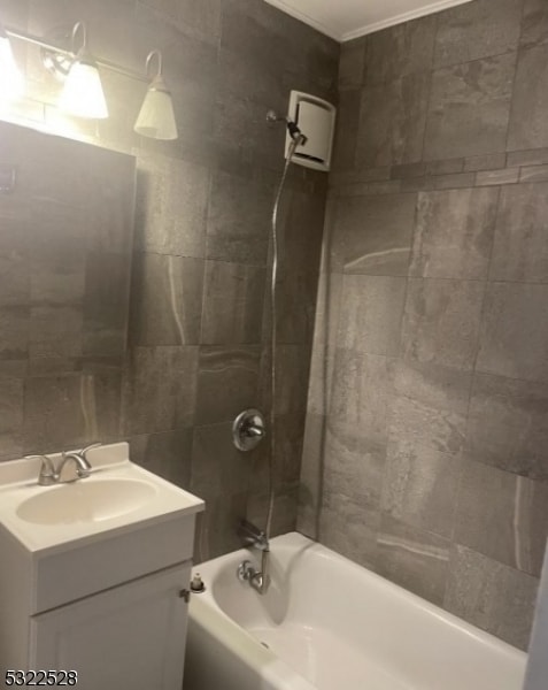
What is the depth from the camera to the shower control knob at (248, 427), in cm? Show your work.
Opposite edges: (248, 409), (248, 451)
Physical size across the view: about 17.3 cm
Size in the image = 451 - 409 = 42 px
Focal length: about 530 px
Distance from the camera = focal length * physical size / size in the image = 530 * 17.3 / 42 = 218.3 cm
